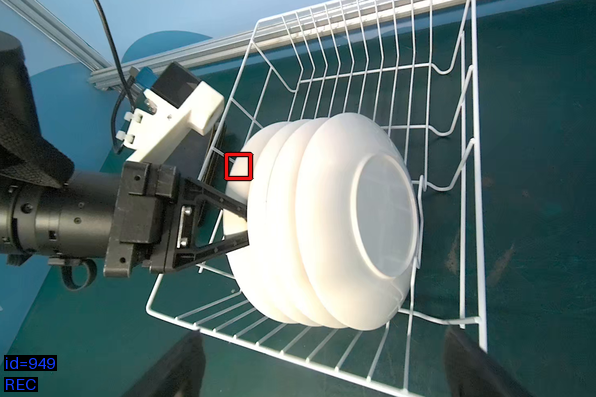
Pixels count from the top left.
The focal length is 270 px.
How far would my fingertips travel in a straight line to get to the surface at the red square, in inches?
7.1
